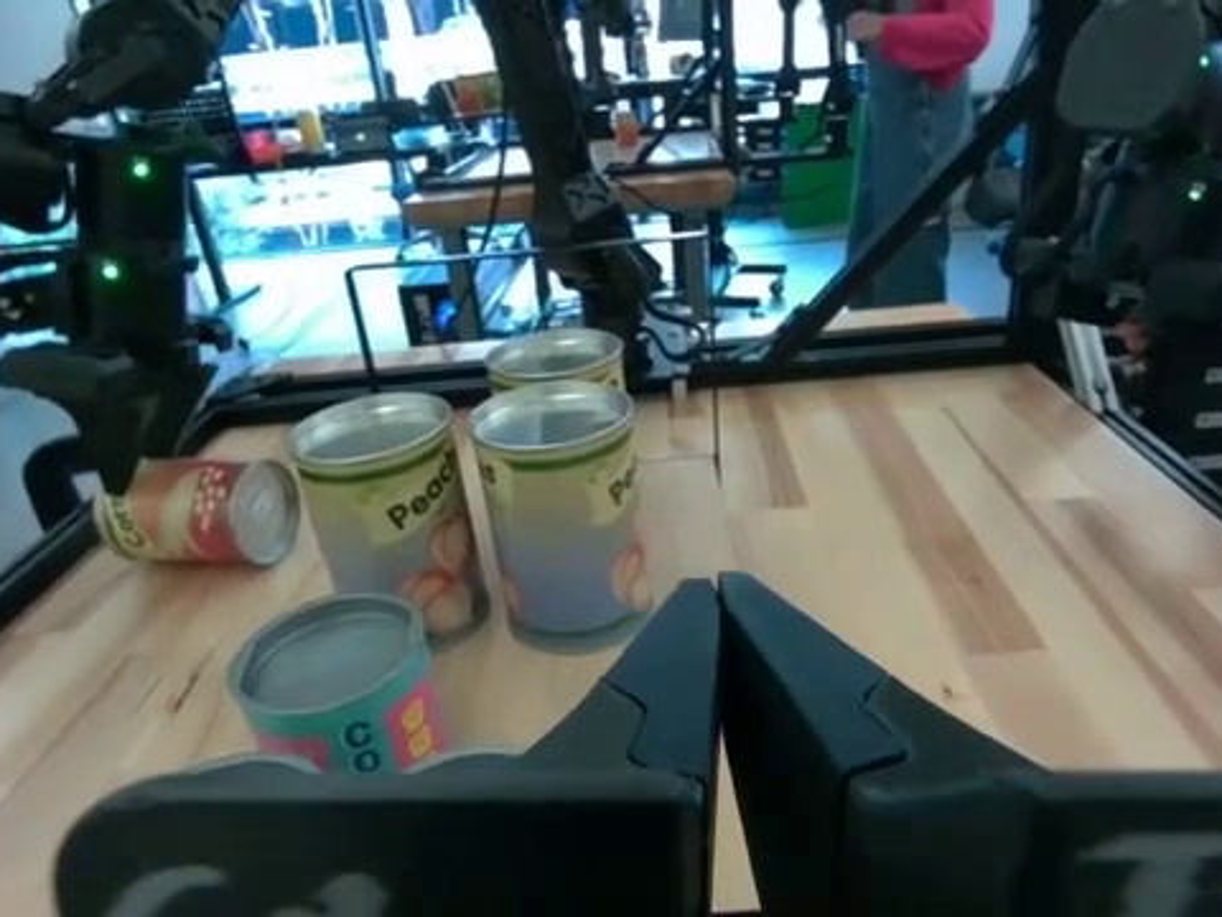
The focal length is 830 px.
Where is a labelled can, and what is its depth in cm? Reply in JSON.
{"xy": [197, 513], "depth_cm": 49.8}
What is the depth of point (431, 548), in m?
0.34
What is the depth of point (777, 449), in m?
0.61
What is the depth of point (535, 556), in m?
0.34
